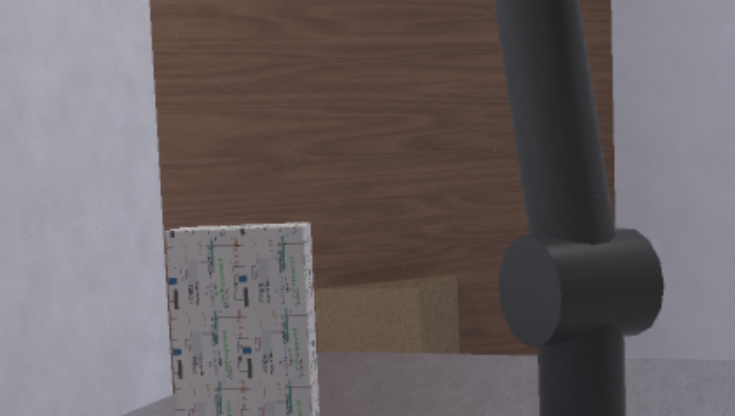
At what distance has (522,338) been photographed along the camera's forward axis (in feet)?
2.413

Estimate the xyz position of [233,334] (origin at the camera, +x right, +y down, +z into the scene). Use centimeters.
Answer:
(-9.6, 9.0, 84.3)

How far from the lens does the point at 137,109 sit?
5.022 ft

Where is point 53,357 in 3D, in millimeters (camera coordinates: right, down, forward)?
(-359, 170, 1339)

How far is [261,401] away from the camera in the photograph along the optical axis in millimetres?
843

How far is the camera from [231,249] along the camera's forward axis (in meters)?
0.840

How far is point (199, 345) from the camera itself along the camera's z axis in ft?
2.774

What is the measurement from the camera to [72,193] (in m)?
1.388

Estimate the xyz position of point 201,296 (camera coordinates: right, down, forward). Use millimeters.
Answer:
(-118, 63, 844)

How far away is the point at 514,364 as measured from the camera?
1.355 m

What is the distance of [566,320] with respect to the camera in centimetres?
70.3

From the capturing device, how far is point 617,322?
0.724 metres
